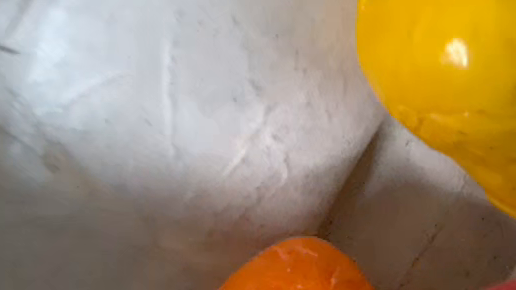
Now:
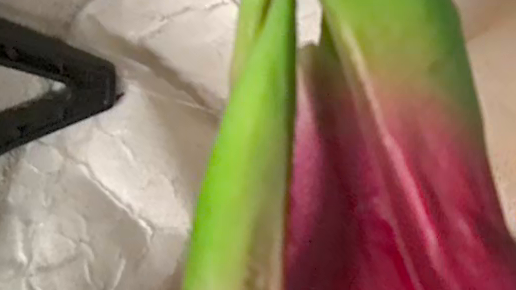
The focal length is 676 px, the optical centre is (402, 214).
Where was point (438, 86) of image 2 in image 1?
moved
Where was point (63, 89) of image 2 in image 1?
out of view
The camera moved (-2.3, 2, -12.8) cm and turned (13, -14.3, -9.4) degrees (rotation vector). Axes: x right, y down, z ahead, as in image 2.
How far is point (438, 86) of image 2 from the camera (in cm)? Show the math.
In image 1: it moved, so can't triangulate
Depth by eye ≈ 7.9 cm
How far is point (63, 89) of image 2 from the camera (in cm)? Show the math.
In image 1: out of view, so can't triangulate
Depth by eye ≈ 20.6 cm
